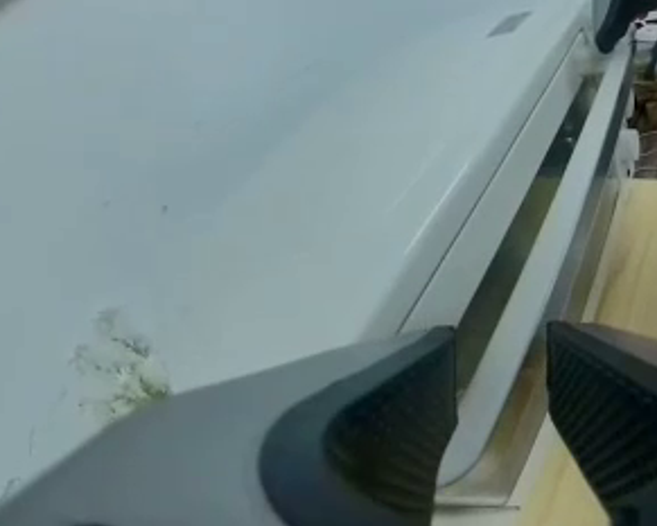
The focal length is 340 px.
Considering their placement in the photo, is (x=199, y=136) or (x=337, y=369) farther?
(x=199, y=136)

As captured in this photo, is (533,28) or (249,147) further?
(249,147)

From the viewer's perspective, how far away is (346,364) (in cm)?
9.2

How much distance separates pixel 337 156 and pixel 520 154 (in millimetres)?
121

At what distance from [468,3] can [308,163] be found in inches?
24.15

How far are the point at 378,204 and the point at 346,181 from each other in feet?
0.128

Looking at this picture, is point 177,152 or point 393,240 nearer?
point 393,240

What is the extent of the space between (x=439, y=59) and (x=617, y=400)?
27.5 centimetres

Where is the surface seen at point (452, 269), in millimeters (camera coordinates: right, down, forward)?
(50, 4, 140)

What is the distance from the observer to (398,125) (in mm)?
205

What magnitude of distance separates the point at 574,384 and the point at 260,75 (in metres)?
0.478

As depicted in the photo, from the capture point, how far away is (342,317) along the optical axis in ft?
0.483

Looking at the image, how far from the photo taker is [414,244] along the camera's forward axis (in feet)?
0.417

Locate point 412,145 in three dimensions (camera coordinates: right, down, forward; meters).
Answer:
(0.042, -0.063, 0.176)

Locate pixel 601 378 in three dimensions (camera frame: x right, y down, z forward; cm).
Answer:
(6.5, 3.5, 7.1)

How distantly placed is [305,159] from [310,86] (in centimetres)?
26.8

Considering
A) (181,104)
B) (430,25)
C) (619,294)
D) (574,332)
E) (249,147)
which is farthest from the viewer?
(430,25)

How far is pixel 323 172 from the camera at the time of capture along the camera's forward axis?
0.727 ft

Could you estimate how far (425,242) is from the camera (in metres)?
0.127

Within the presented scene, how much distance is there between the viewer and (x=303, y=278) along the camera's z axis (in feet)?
0.560

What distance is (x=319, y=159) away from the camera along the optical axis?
0.241 meters

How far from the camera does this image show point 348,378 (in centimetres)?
8.4

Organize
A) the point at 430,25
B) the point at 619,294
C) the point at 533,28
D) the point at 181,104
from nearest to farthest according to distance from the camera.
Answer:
the point at 533,28, the point at 619,294, the point at 181,104, the point at 430,25
